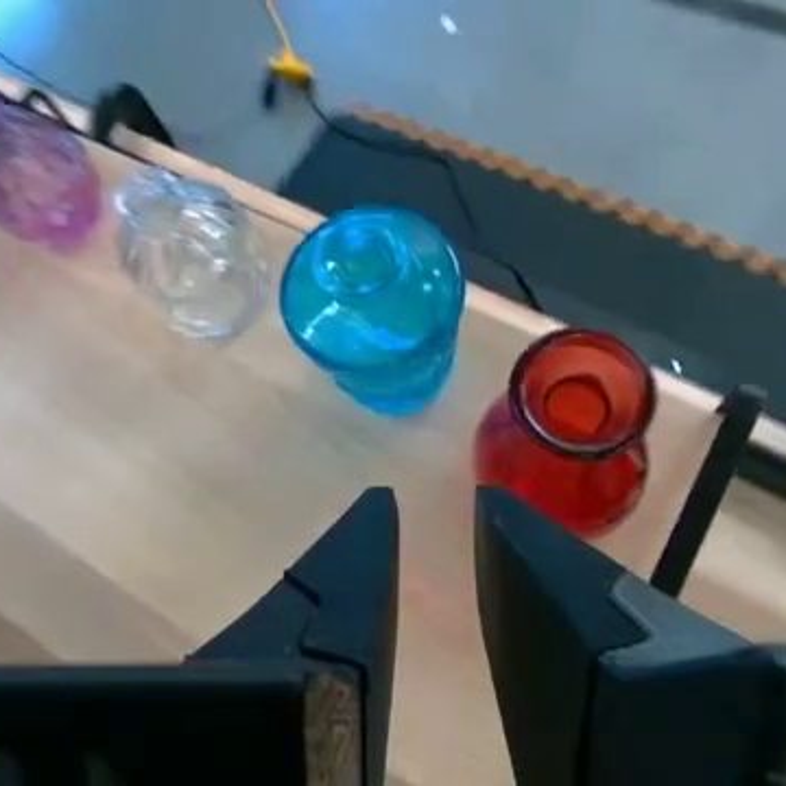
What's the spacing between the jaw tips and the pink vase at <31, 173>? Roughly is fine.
32 cm.

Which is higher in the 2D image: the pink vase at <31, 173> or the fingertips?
The pink vase at <31, 173>.

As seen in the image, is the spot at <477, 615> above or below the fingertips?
Below.

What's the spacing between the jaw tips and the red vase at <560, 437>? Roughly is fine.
11 cm.

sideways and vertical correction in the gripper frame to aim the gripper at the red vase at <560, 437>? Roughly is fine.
5 cm to the right, 3 cm down.

